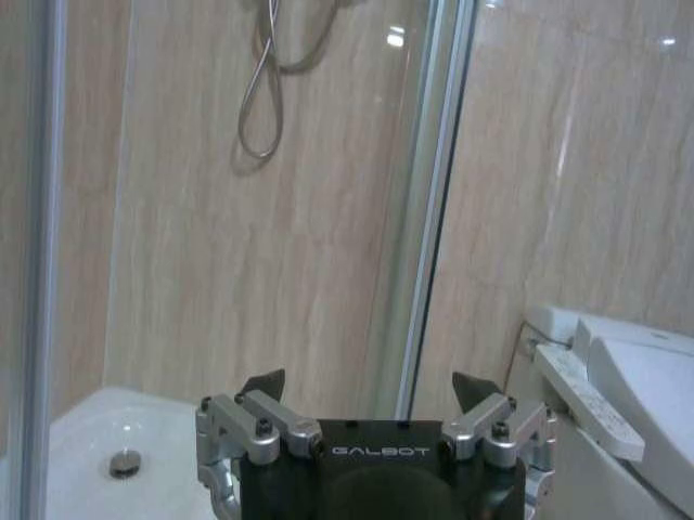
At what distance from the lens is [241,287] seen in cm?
100.4

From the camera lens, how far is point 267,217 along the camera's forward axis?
999 mm

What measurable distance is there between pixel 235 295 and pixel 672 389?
3.332 feet

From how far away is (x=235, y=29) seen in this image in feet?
3.187

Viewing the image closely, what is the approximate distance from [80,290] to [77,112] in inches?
13.03

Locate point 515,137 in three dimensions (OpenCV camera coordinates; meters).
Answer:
(0.474, -0.278, 1.027)

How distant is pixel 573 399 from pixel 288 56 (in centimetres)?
92.9

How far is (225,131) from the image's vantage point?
983mm

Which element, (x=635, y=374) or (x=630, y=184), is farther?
(x=630, y=184)

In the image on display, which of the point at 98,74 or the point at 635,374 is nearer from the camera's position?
the point at 635,374

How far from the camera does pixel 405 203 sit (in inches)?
39.95

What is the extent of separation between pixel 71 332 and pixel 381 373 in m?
0.813

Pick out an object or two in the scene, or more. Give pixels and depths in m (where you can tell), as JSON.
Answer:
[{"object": "toilet", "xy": [629, 389], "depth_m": 0.674}, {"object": "shower glass", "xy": [428, 195]}]

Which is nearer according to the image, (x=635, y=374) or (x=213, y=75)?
(x=635, y=374)

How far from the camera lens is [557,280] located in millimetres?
1060

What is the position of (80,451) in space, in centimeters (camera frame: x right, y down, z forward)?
(-63.8, 32.9, 81.7)

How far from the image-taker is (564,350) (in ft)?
2.793

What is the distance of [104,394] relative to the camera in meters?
0.967
